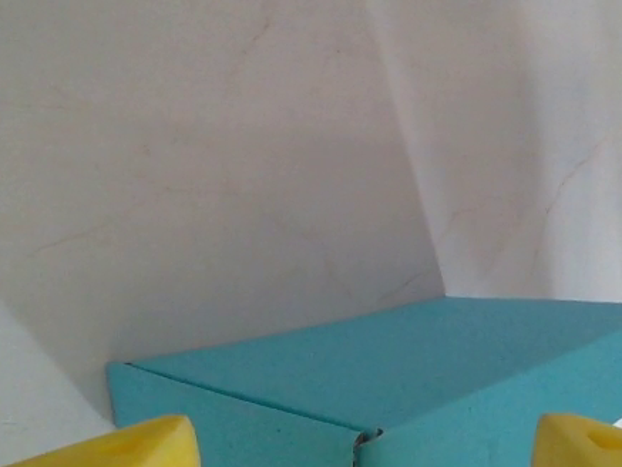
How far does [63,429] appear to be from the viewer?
198mm

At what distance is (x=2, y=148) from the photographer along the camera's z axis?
0.615 feet

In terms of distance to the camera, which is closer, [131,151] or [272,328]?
[131,151]

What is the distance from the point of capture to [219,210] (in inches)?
9.34

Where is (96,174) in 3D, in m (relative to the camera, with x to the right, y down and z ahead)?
(-0.076, -0.021, 0.206)

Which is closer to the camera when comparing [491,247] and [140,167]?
[140,167]

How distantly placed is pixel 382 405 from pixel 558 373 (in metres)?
0.069

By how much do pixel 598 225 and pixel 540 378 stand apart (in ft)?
1.200

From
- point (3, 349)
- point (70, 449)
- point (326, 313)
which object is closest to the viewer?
point (70, 449)

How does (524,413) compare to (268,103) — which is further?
(268,103)

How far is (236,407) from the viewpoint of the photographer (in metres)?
0.154

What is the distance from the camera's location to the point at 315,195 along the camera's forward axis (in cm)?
27.0

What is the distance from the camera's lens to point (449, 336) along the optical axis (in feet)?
0.712

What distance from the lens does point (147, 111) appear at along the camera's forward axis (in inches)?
8.59

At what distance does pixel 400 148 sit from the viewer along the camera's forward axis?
0.309 meters

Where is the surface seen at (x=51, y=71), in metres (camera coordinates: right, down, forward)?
(-0.088, -0.055, 0.197)

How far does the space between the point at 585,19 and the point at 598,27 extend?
24 millimetres

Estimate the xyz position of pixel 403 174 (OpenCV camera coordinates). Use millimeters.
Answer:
(52, -33, 311)

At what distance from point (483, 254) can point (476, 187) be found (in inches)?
1.74

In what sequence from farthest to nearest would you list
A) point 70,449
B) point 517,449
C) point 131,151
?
1. point 131,151
2. point 517,449
3. point 70,449

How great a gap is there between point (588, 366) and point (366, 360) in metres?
0.076

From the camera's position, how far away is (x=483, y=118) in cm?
36.1

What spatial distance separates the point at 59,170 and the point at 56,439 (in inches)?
3.62
